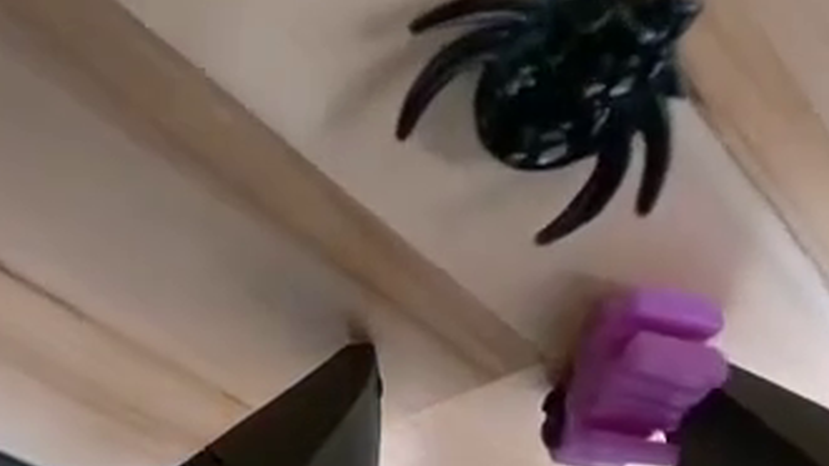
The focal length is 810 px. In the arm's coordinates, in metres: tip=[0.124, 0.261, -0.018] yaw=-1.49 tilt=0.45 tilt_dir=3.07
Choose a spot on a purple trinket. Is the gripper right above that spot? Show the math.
Purple trinket: at (637, 384)
Spot straight below the gripper: (539, 374)
Gap right in the image ~ 0.010 m
Gap up in the image ~ 0.012 m
Image right, in the arm's axes = (cos(yaw), sin(yaw)) = (cos(-1.49), sin(-1.49)) = (0.081, -0.997)
Image up, in the arm's axes = (-sin(yaw), cos(yaw)) = (0.997, 0.081)
Move = gap right * image right + gap up * image up = 0.010 * (0.081, -0.997) + 0.012 * (0.997, 0.081) = (0.013, -0.009) m
New position = tip + move = (0.124, 0.261) + (0.013, -0.009) = (0.137, 0.252) m
Length of the move = sqrt(0.013**2 + (-0.009)**2) = 0.016 m
Lined up (within 0.02 m)? 0.016 < 0.02, so yes
